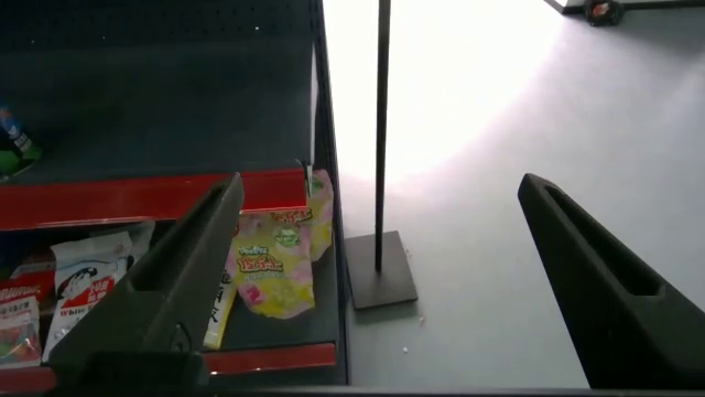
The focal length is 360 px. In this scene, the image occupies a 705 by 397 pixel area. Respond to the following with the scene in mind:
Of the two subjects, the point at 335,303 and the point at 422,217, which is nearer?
the point at 335,303

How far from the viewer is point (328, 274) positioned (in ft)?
2.358

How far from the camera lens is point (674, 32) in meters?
2.201

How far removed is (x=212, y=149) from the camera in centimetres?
33.6

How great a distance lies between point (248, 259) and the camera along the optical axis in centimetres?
58.5

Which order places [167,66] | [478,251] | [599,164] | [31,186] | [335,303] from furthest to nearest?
[599,164] → [478,251] → [335,303] → [167,66] → [31,186]

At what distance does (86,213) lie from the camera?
1.053 feet

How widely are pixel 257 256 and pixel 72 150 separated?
0.297 meters

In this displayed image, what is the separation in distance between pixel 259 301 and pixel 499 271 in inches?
36.02

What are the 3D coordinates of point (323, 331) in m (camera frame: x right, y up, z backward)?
(-0.049, -0.235, -0.642)

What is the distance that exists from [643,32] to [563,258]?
2.925 m

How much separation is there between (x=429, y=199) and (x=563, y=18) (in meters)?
1.858

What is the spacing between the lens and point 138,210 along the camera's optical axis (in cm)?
32.3

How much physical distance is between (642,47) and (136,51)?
2.667 metres

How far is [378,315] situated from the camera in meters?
1.167

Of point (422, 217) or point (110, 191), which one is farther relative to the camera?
point (422, 217)

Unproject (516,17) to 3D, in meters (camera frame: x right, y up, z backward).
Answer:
(1.100, 1.209, -2.398)

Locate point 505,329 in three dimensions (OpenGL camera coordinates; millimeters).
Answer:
(480, -407, -1125)

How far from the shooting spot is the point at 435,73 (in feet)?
6.632

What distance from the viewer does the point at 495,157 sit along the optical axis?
1.608m

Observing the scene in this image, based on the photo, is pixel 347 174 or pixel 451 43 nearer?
pixel 347 174

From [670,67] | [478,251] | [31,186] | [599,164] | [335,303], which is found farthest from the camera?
[670,67]

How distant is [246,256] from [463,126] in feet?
4.684
